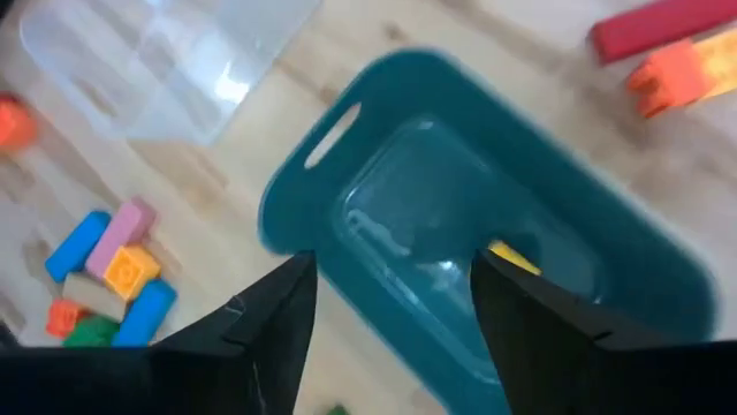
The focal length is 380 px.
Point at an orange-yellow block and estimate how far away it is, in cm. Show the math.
Location: (134, 269)
Endpoints: (112, 288), (147, 252)
Size in the image = √((147 - 112)² + (288 - 252)²) = 50 px
Physical size ≈ 4.0 cm
Depth = focal length · physical size / size in the image = 380 · 4.0 / 50 = 30.4 cm
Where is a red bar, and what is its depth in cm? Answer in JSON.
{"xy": [669, 21], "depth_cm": 21.9}
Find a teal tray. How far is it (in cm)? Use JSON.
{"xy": [441, 178], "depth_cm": 26.4}
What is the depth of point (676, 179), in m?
0.229
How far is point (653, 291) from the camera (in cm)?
19.0
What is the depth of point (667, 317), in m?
0.179
